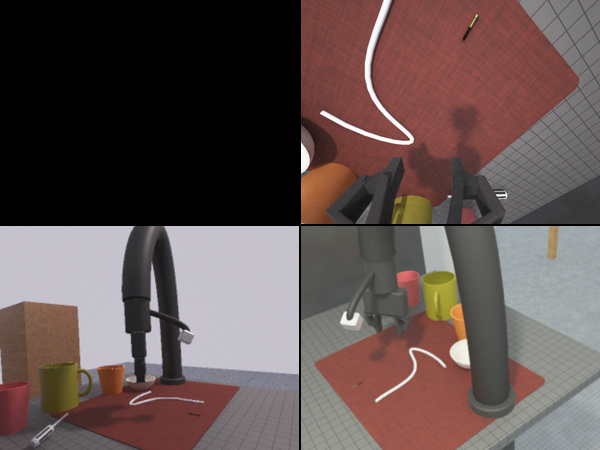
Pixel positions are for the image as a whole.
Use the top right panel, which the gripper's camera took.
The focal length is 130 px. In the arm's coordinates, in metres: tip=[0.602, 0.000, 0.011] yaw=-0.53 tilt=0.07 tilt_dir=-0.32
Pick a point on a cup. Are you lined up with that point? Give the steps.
Cup: pixel (323, 191)
Where the gripper would land: (431, 122)
Gap right in the picture ≈ -0.134 m
Gap up in the picture ≈ -0.067 m
Picture right, in the arm's axes = (cos(yaw), sin(yaw)) = (cos(-0.53), sin(-0.53)) = (0.863, -0.506)
Picture up, in the arm's axes = (-sin(yaw), cos(yaw)) = (0.506, 0.863)
Move = gap right × picture right + gap up × picture up = -0.134 × (0.863, -0.506) + (-0.067) × (0.506, 0.863) = (-0.150, 0.010) m
New position = tip + move = (0.602, 0.000) + (-0.150, 0.010) = (0.452, 0.010) m
Length of the move = √((-0.150)² + 0.010²) = 0.150 m
Lined up (within 0.02 m)? 0.150 ≥ 0.02, so no
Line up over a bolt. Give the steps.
Bolt: pixel (471, 25)
Where the gripper would land: (431, 122)
Gap right in the picture ≈ 0.044 m
Gap up in the picture ≈ 0.111 m
Picture right, in the arm's axes = (cos(yaw), sin(yaw)) = (cos(-0.53), sin(-0.53)) = (0.863, -0.506)
Picture up, in the arm's axes = (-sin(yaw), cos(yaw)) = (0.506, 0.863)
Move = gap right × picture right + gap up × picture up = 0.044 × (0.863, -0.506) + 0.111 × (0.506, 0.863) = (0.094, 0.074) m
New position = tip + move = (0.602, 0.000) + (0.094, 0.074) = (0.696, 0.074) m
Length of the move = √(0.094² + 0.074²) = 0.120 m
Lined up already (within 0.02 m)? 0.120 ≥ 0.02, so no
